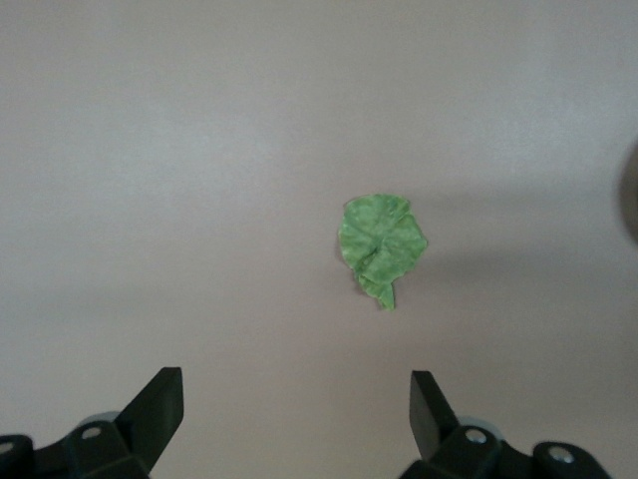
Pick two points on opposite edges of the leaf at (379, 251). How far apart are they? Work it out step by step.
Actual span ≈ 10.0 cm
Edge pixels: (349, 265), (420, 232)
Span in pixels = √((420 - 349)² + (265 - 232)²) = 78 px
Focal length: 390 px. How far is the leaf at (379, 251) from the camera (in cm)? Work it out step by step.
Depth = focal length · actual span / span in pixels = 390 · 10.0 / 78 = 50.0 cm
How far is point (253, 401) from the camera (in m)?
0.538
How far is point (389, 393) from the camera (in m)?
0.533
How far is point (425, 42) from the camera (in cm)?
45.7
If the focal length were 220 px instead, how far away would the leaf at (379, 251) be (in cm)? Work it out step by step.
Depth = focal length · actual span / span in pixels = 220 · 10.0 / 78 = 28.2 cm
